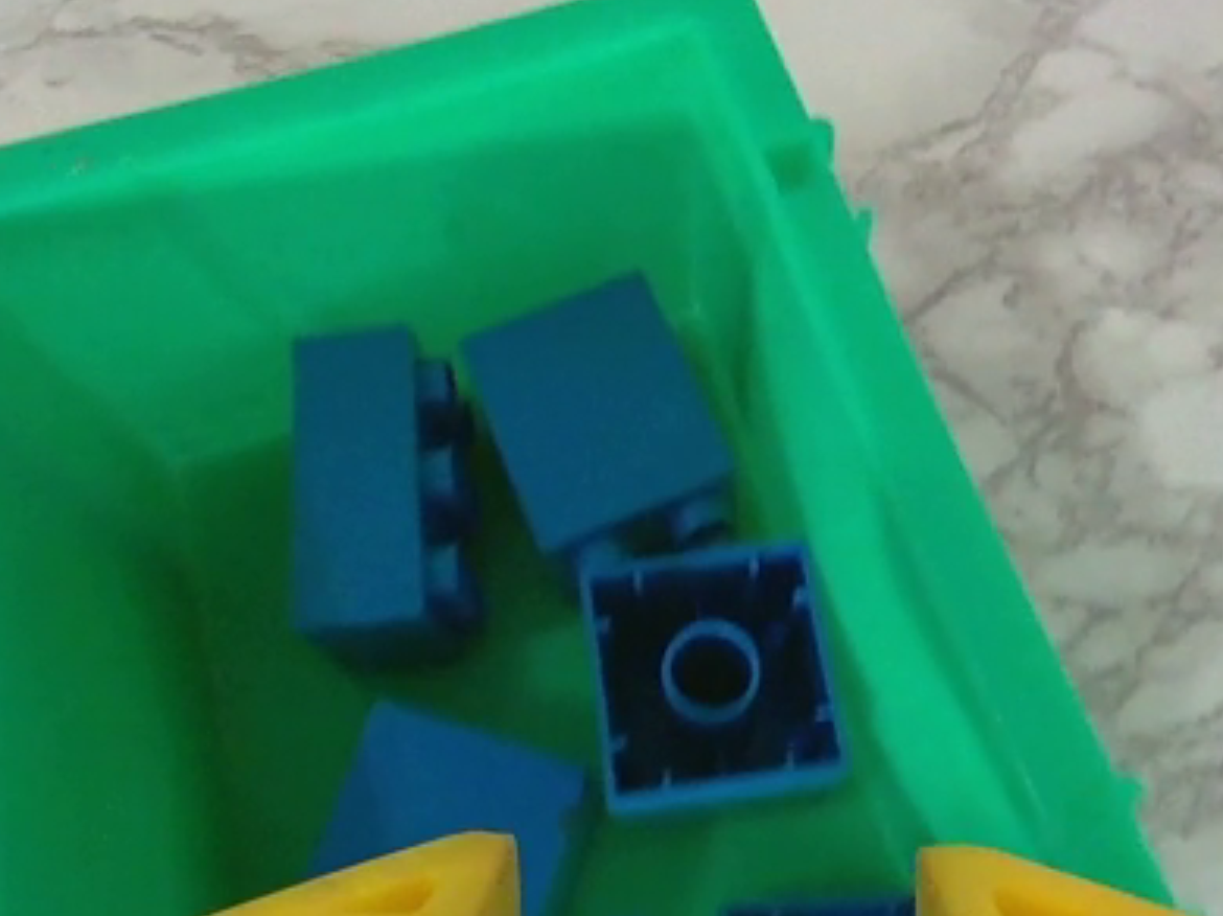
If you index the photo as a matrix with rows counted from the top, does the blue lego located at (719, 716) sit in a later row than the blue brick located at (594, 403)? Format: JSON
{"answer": "yes"}
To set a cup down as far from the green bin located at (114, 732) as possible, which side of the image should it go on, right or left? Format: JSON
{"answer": "right"}
